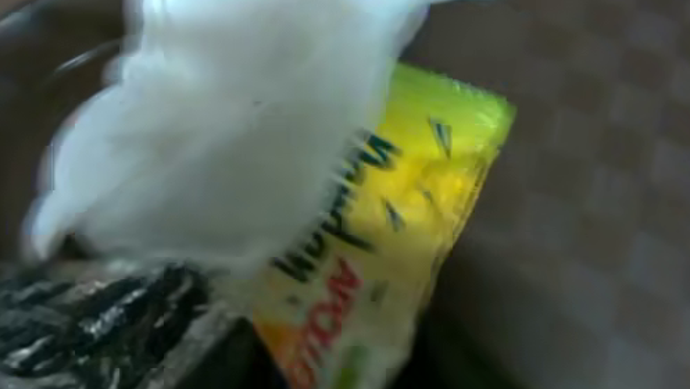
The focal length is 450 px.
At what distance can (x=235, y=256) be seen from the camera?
9.7cm

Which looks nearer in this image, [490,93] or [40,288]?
[40,288]

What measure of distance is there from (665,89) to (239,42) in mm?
111

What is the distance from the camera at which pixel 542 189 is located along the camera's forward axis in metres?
0.11

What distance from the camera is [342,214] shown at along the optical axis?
0.10 m

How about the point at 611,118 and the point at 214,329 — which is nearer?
the point at 214,329

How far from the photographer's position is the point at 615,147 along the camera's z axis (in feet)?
0.37

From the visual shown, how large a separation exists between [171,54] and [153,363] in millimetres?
71

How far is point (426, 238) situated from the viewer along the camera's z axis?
0.10 m

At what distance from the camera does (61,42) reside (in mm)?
129

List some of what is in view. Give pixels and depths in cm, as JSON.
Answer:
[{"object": "brown tray", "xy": [647, 203], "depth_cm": 10.8}, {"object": "crumpled white tissue", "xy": [260, 90], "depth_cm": 10.5}, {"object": "foil wrapper", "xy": [383, 229], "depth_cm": 9.9}]

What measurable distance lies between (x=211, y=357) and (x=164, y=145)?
5.1 cm

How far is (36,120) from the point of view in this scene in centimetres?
12.3

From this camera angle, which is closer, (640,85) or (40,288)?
(40,288)

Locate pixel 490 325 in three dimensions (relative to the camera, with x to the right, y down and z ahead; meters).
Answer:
(0.032, 0.029, 0.101)

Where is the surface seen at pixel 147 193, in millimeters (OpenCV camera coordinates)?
(-43, 0, 98)

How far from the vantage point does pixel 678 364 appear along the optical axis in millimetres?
97
